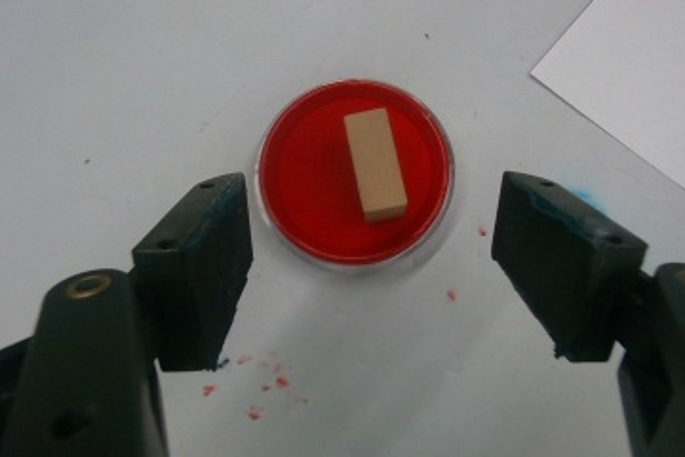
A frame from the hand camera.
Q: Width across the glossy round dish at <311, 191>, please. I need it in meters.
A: 0.075 m.
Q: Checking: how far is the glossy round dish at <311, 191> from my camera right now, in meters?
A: 0.165 m.
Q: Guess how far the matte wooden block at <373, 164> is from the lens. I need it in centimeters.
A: 13.9 cm.
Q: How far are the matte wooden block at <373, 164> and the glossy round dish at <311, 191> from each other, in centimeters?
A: 3.6 cm.
